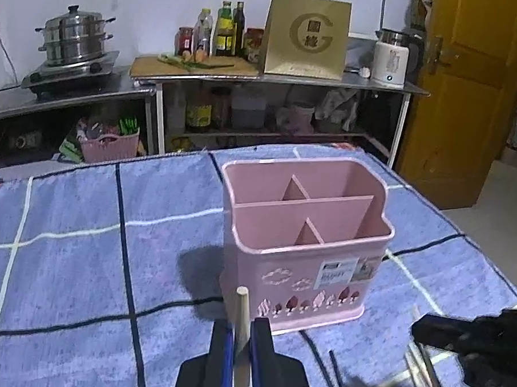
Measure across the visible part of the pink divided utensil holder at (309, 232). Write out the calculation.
Real size ≈ 17.0 cm
Edges: (307, 159), (307, 327)
Size in the image = 327 − 159 = 168 px
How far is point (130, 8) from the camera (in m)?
1.222
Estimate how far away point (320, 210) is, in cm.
31.7
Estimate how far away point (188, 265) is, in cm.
40.4
